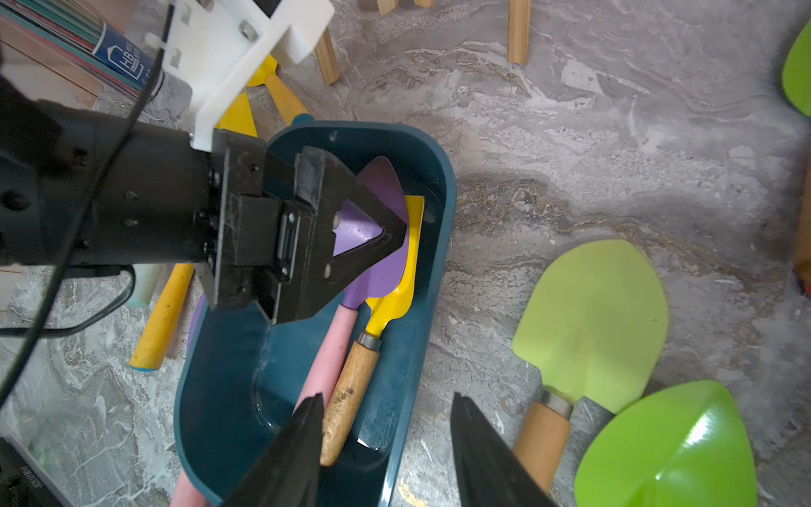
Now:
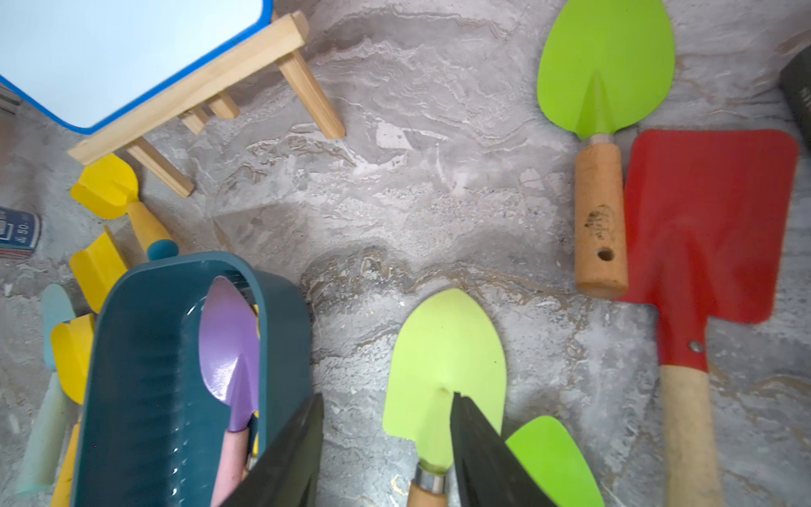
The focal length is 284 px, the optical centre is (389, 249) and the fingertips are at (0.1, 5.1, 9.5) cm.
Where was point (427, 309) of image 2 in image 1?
[585, 253]
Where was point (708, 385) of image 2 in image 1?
out of view
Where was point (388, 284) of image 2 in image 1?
[541, 220]
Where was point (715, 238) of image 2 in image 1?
out of view
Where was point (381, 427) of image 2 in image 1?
[503, 348]
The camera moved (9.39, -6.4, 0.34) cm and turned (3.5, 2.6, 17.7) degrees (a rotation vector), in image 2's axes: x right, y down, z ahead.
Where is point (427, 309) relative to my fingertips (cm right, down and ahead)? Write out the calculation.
Match in image 1: (585, 253)
Lens distortion: small
With the camera's turn undone = (585, 253) rotated by (-3.5, -2.6, -17.7) degrees = (561, 214)
Parallax in x = 561 - 427 = 134 px
Pixels from centre = 561 - 389 = 172 px
Depth = (focal length * move right - pixels from centre * move ahead) / parallax = (284 * 9.39 - 172 * 0.34) / 134 = (2666.76 - 58.48) / 134 = 2608.28 / 134 = 19.5 cm
Right of the camera ≈ 2.6 cm
Down from the camera ≈ 3.8 cm
From the fingertips = (right, down, depth) - fingertips = (2.6, 3.8, 19.5) - (0.1, 5.1, 9.5) = (2.5, -1.3, 10.0) cm
Would closing now pinch that exact spot? no
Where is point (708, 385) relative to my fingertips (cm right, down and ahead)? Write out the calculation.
Match in image 1: out of view, so can't triangulate
Depth by eye ≈ 13.3 cm
Right of the camera ≈ 15.0 cm
Down from the camera ≈ 5.9 cm
From the fingertips = (right, down, depth) - fingertips = (15.0, 5.9, 13.3) - (0.1, 5.1, 9.5) = (14.9, 0.8, 3.8) cm
Would closing now pinch that exact spot? no
